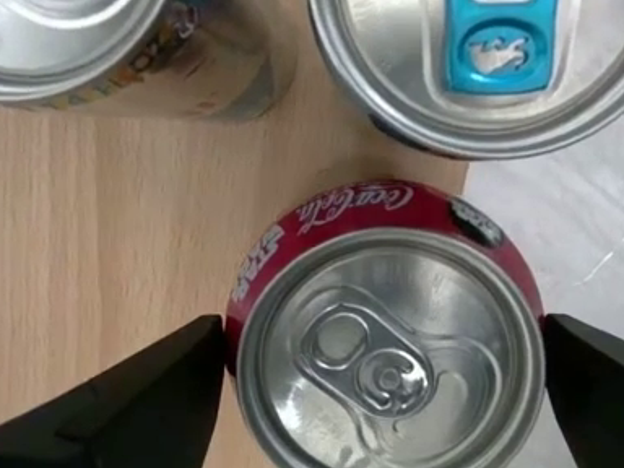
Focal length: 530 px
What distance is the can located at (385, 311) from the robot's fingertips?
19 mm
